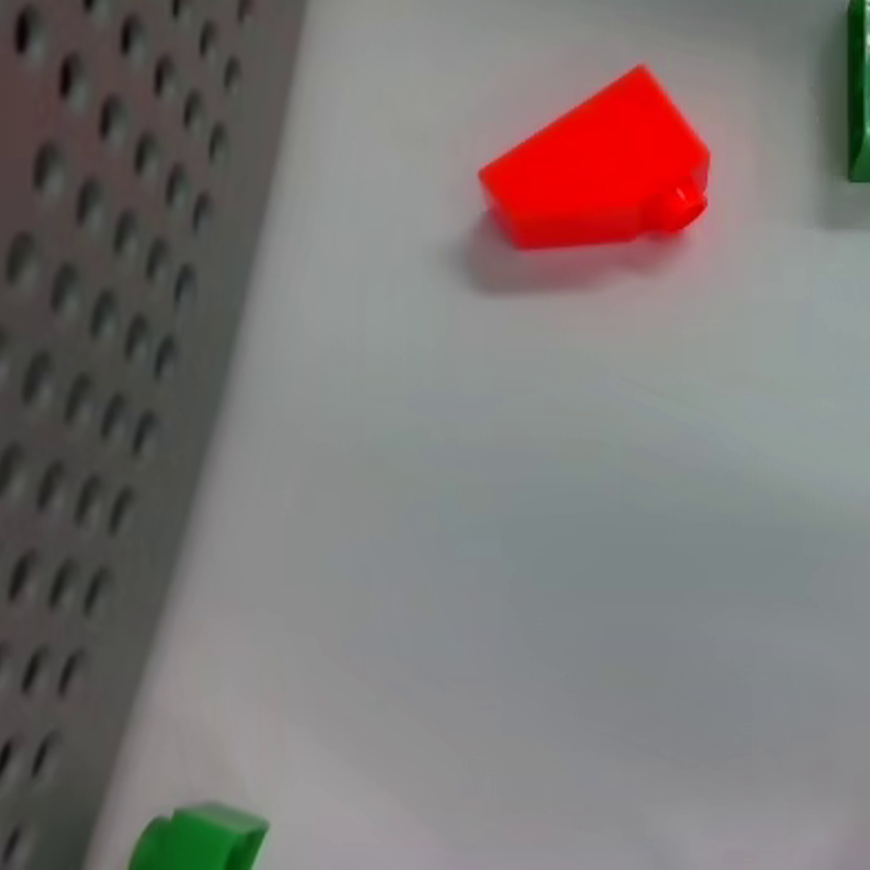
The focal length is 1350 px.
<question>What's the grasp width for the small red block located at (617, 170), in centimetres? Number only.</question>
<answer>2.2</answer>
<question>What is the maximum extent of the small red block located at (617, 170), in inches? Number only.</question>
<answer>1.3</answer>
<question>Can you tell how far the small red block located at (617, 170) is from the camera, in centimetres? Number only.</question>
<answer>20.8</answer>
